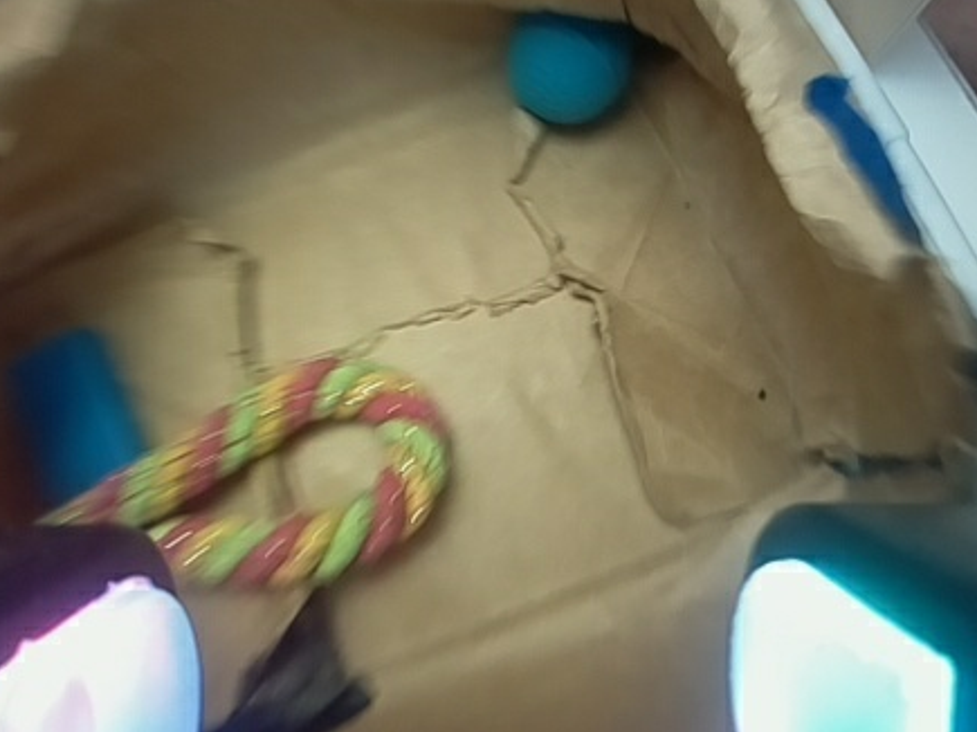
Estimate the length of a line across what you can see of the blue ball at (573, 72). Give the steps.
True span ~ 4.0 cm
Edge pixels: (507, 62), (631, 82)
Apparent span = sqrt((631 - 507)**2 + (82 - 62)**2) = 126 px
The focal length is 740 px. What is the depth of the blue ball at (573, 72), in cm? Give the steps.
Distance = focal length * true span / apparent span = 740 * 4.0 / 126 = 23.5 cm
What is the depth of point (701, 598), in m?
0.21
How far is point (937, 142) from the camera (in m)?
0.26
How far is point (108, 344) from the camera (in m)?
0.24
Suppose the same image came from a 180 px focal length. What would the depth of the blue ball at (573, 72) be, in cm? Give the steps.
Distance = focal length * true span / apparent span = 180 * 4.0 / 126 = 5.7 cm
